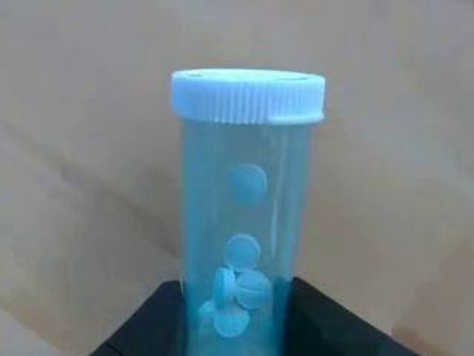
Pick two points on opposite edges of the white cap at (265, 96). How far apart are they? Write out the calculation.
True size: about 2.6 cm
Edges: (171, 94), (323, 98)
Size in the image = sqrt((323 - 171)^2 + (98 - 94)^2) = 152 px
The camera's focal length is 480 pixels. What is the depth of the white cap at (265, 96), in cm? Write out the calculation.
Depth = focal length * true size / size in the image = 480 * 2.6 / 152 = 8.2 cm
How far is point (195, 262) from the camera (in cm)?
9.3
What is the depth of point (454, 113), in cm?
10.4
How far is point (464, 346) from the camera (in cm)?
11.4
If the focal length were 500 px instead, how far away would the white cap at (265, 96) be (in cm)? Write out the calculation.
Depth = focal length * true size / size in the image = 500 * 2.6 / 152 = 8.6 cm
